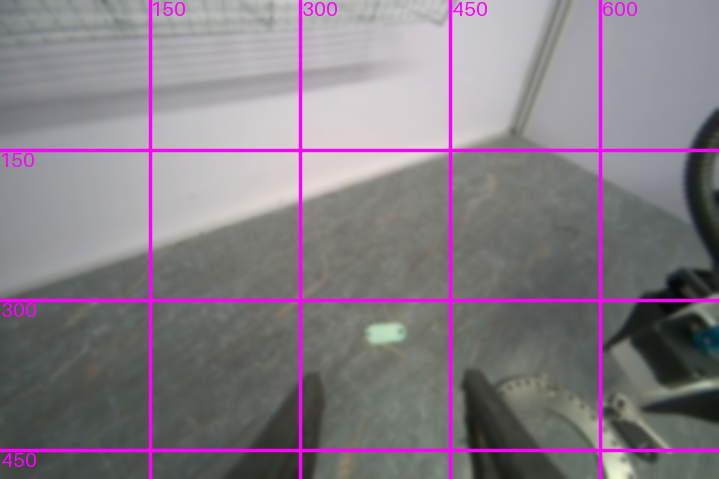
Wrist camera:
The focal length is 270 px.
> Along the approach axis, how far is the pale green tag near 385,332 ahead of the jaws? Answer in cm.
17.8 cm
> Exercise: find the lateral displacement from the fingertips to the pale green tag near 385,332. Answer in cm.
Left: 0.1 cm
